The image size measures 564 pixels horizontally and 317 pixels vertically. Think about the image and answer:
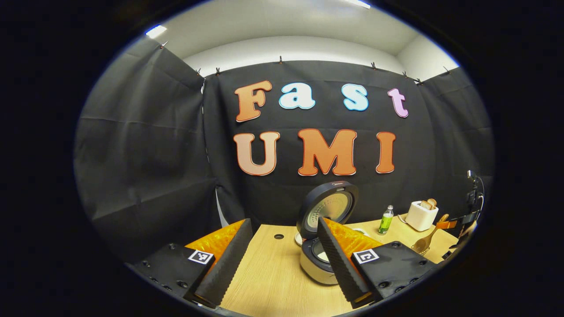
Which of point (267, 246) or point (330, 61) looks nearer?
point (267, 246)

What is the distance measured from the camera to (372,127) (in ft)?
2.54

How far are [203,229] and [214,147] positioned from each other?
0.69 metres

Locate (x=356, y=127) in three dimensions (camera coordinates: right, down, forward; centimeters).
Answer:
(48.2, -24.2, 79.6)

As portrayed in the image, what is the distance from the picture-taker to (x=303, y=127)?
863 mm

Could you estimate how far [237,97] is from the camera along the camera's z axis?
3.013ft

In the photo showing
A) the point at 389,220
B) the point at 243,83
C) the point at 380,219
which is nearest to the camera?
the point at 389,220

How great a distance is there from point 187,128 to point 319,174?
0.94 metres

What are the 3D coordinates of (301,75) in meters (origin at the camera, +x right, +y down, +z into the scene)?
(0.146, -0.699, 0.848)

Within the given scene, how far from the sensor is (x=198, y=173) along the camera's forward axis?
843 millimetres

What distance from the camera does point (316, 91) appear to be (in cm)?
83.6

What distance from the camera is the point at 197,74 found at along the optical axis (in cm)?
78.9

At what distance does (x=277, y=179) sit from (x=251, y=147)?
298 millimetres

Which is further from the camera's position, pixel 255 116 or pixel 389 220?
pixel 255 116

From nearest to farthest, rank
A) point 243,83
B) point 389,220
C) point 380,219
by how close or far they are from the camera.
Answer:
point 389,220 < point 380,219 < point 243,83

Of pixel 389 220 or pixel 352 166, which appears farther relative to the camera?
pixel 352 166

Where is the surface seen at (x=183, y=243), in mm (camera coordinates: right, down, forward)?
(-565, 545, 523)

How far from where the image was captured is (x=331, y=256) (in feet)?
0.28

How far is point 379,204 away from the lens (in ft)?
2.55

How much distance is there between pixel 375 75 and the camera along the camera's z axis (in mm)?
736

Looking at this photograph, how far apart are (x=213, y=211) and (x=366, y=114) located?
53.77 inches

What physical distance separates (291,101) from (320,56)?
57.8cm

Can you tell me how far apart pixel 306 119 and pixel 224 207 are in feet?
3.23
